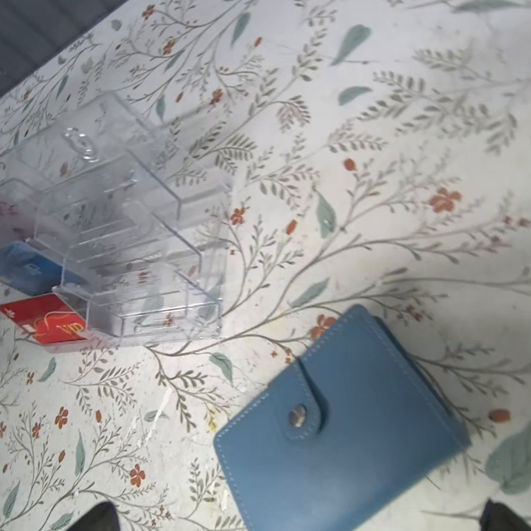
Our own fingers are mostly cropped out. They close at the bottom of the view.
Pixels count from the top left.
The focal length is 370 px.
To center on the red card at column 43, row 314, the arm must translate left.
Lining my fingers up with the blue VIP card at column 13, row 264 takes a sideways move of 211 millimeters to the left.
Along the tool axis, the blue VIP card at column 13, row 264 sits beyond the tool tip by 200 millimeters.
In the pointing direction, the distance still to close between the jaws and the red card at column 43, row 314 is 197 millimeters.
